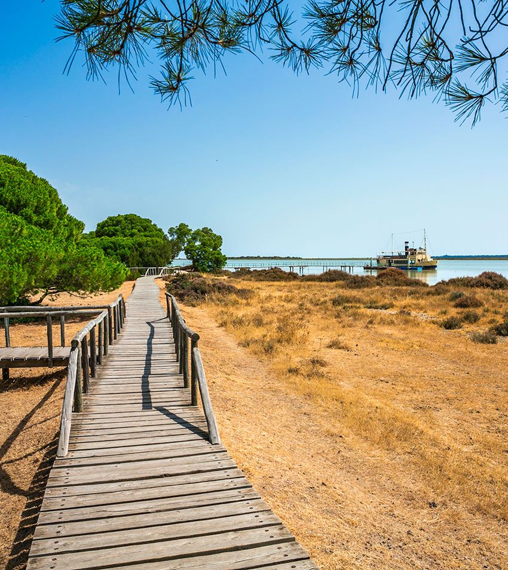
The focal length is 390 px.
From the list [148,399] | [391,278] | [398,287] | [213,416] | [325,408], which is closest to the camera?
[213,416]

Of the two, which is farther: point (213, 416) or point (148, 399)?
point (148, 399)

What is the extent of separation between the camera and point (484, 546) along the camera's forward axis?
4379 millimetres

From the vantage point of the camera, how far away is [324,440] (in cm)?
709

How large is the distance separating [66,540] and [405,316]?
19.6 metres

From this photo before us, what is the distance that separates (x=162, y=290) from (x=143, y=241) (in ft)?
86.0

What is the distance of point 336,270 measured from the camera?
175 ft

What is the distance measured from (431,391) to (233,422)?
5320 mm

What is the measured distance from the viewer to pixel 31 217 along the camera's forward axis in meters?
18.3

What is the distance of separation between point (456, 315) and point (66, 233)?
2078cm

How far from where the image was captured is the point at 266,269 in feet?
228

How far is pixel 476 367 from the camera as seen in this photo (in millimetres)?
11867

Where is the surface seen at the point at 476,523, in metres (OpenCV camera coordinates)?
(2.74, 2.94, 4.81)

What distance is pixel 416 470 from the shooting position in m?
6.05

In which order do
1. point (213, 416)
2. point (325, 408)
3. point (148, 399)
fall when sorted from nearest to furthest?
point (213, 416), point (148, 399), point (325, 408)

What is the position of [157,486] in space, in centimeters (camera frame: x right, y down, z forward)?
(-97, 201, 389)

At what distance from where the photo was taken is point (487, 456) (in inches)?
258

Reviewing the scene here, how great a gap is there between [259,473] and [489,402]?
6.38 meters

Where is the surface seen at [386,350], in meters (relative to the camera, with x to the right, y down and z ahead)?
(4.74, 2.33, 13.89)

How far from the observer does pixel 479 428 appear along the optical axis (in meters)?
7.73

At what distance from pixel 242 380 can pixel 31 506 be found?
6363 mm

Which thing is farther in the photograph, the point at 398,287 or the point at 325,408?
the point at 398,287

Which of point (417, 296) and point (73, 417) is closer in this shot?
point (73, 417)
